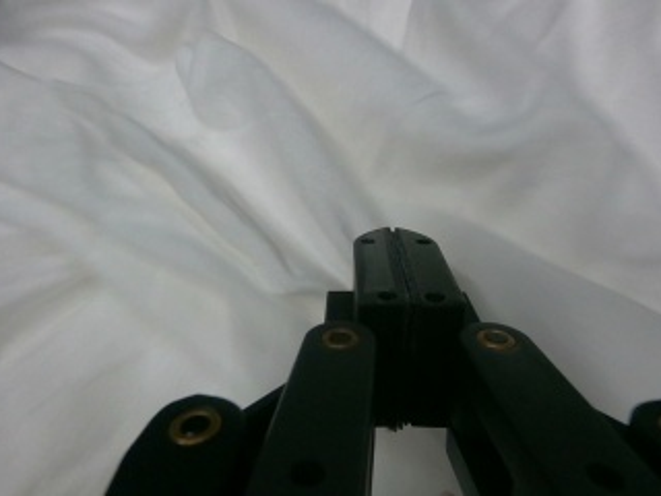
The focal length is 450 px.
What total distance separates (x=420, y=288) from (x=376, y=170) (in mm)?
106

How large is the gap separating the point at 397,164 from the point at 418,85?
38 mm

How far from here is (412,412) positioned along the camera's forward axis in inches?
3.28

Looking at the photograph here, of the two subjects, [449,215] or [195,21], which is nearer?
[449,215]

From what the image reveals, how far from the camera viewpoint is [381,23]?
21.3 centimetres

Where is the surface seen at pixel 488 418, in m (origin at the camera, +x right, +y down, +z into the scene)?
(0.022, 0.024, 0.062)

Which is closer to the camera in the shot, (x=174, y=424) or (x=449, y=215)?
(x=174, y=424)

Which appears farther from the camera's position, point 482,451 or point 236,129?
point 236,129

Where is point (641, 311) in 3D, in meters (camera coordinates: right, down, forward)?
(0.103, 0.021, 0.144)

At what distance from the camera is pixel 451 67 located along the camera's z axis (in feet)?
0.642

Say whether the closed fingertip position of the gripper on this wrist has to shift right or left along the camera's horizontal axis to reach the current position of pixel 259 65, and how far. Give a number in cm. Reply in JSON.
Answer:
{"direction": "left", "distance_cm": 4.6}

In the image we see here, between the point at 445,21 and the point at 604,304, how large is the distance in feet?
0.469

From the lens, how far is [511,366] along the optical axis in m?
0.066

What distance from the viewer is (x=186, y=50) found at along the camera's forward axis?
8.86 inches

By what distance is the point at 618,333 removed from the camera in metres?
0.143

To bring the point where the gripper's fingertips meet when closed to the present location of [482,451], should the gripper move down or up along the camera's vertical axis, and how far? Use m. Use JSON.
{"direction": "down", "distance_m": 0.026}

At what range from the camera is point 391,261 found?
0.314 feet

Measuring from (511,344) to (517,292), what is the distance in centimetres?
9.0

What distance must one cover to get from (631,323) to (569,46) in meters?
0.122

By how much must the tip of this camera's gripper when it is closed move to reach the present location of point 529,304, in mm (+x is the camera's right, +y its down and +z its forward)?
(56, 13, 40)

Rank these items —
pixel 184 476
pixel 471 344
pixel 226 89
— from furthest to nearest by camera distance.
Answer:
pixel 226 89 → pixel 471 344 → pixel 184 476

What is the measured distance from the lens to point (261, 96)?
0.201m

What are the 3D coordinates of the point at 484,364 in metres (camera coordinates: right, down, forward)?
(0.023, 0.018, 0.067)

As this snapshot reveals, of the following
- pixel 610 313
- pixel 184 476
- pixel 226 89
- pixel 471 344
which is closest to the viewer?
pixel 184 476

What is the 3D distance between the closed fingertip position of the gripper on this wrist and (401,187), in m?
0.075

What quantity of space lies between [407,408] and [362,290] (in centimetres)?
2.4

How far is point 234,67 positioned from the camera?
0.211 metres
